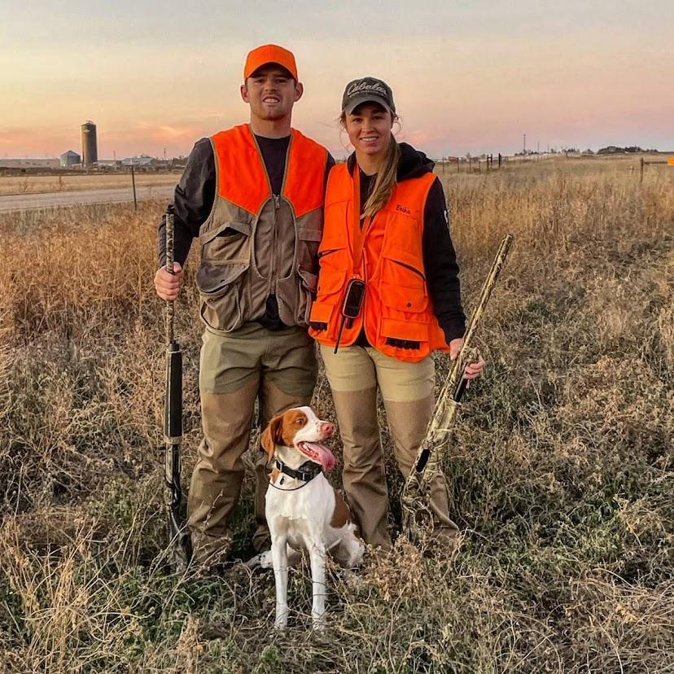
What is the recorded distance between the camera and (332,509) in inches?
124

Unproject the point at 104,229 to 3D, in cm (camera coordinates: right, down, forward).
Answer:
(-281, -129, 798)

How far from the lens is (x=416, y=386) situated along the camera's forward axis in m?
3.24

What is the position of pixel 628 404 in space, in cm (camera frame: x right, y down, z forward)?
(214, 50, 484)

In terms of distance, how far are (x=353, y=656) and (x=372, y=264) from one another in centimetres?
170

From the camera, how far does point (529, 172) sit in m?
31.2

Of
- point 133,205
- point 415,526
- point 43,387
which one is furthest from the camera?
point 133,205

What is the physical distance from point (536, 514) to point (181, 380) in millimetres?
2180

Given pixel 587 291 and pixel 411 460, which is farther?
pixel 587 291

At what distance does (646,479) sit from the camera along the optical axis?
13.2ft

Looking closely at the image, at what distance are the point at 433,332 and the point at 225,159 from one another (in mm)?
1317

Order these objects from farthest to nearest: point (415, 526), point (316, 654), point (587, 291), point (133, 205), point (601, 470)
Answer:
point (133, 205) → point (587, 291) → point (601, 470) → point (415, 526) → point (316, 654)

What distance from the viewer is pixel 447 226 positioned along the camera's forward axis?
3186 mm

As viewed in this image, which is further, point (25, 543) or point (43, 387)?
point (43, 387)

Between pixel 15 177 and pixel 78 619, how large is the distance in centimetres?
4629

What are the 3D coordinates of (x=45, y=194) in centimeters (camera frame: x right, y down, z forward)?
(-1267, -622, 2875)

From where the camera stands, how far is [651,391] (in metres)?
5.05

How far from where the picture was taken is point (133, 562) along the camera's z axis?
10.7ft

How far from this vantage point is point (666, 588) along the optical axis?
3.07 metres

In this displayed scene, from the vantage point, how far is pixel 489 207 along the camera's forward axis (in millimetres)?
10961

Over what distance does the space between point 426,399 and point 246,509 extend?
1378mm

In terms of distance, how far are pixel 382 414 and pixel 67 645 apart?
2.52 metres

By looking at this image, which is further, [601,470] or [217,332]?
[601,470]
